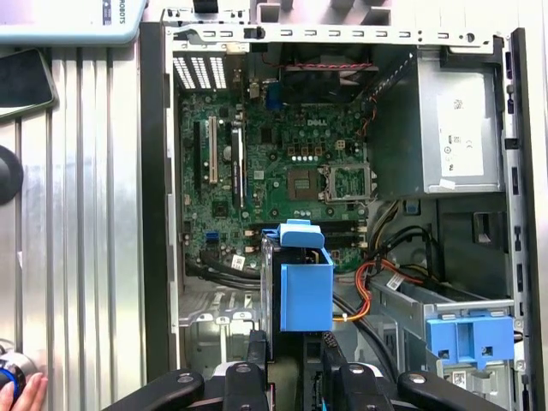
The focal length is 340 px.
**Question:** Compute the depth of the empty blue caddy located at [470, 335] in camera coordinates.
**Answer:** About 31.1 centimetres

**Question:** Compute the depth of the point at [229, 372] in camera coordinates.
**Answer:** About 10.8 centimetres

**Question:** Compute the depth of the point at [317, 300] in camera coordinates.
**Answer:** About 13.0 centimetres

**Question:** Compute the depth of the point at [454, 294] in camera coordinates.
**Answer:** About 37.3 centimetres

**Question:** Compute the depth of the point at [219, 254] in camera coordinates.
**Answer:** About 43.8 centimetres

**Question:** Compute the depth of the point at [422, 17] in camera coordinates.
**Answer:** About 49.3 centimetres

